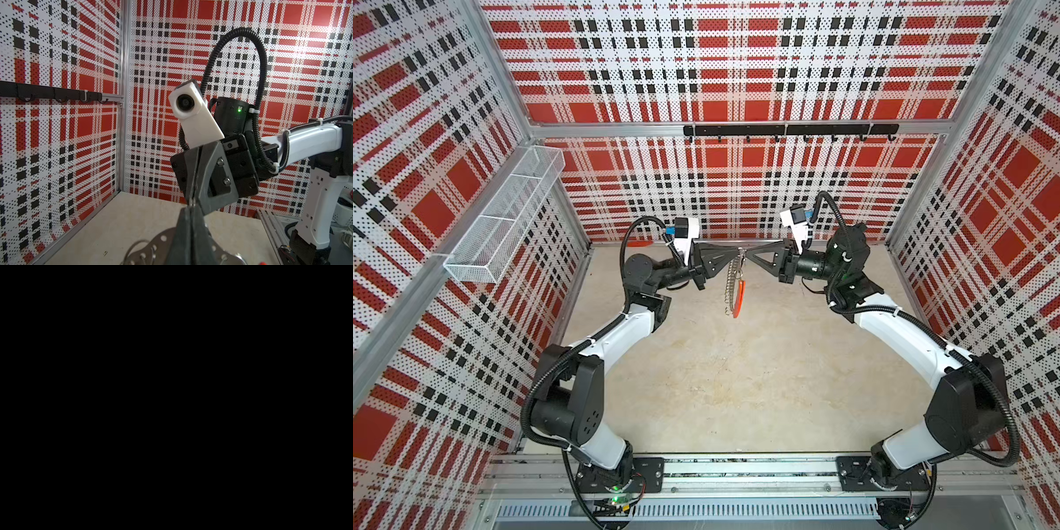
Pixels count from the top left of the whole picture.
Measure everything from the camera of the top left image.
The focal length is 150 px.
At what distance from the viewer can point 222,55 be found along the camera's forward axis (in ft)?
2.143

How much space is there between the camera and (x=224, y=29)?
0.633 metres

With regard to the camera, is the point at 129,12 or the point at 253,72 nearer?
the point at 253,72

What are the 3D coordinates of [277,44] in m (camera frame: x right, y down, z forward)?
(0.435, -0.354, 0.595)

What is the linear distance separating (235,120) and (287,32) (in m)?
0.633

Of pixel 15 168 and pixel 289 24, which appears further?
pixel 289 24

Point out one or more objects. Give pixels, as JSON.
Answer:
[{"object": "keyring", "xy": [154, 246]}]

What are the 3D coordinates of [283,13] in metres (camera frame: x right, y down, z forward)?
(0.447, -0.464, 0.573)

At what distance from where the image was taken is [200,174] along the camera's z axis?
13.1 cm

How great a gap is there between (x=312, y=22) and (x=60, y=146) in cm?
105.0

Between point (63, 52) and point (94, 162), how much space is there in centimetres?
40.6

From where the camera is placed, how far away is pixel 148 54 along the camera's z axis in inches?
28.66

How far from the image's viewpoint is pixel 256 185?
15.9cm

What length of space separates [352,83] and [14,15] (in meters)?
1.111

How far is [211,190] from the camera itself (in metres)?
0.164

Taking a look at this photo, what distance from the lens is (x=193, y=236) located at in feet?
0.227

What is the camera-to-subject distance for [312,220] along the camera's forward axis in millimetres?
352

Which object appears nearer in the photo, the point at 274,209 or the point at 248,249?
the point at 248,249
